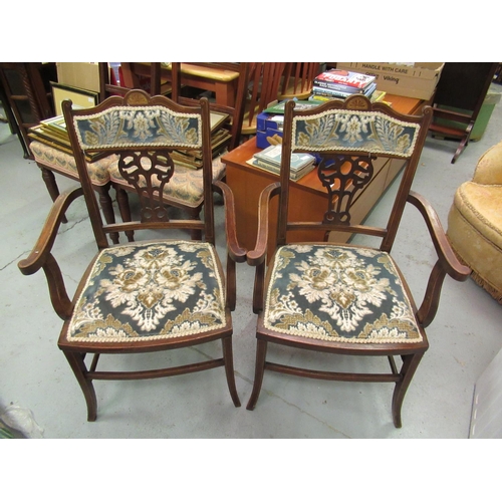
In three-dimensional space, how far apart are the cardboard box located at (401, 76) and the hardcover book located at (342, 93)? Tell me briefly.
About 2.8 feet apart.
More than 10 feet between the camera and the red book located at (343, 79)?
nope
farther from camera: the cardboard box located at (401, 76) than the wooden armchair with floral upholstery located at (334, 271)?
yep
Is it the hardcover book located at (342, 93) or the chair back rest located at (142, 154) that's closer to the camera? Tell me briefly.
It looks like the chair back rest is nearer.
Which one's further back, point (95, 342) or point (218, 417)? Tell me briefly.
The farther one is point (218, 417).
